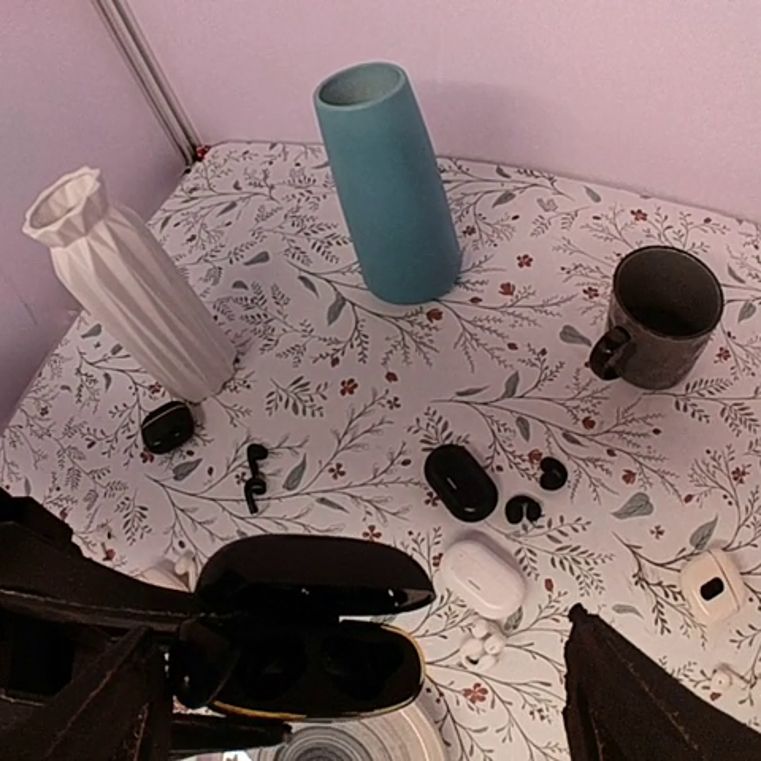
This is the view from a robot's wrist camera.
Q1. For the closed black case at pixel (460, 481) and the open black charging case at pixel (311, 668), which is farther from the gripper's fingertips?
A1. The closed black case.

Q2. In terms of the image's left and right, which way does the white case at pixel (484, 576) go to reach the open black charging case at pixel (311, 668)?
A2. Left.

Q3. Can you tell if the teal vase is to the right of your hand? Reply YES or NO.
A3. YES.

